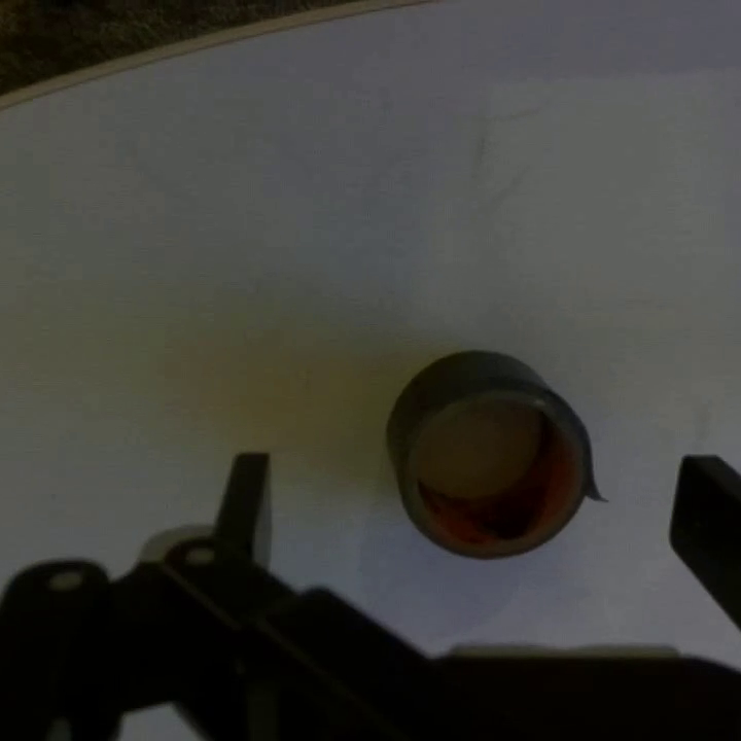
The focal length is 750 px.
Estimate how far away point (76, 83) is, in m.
0.177
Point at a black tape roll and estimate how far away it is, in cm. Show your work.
Position in the image: (491, 507)
Edge pixels: (464, 352), (517, 552)
Size in pixels = √((517 - 464)² + (552 - 352)²) = 207 px
True size ≈ 5.2 cm
Distance = focal length × true size / size in pixels = 750 × 5.2 / 207 = 18.8 cm
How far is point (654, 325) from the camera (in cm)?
20.1
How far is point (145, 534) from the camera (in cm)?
21.2
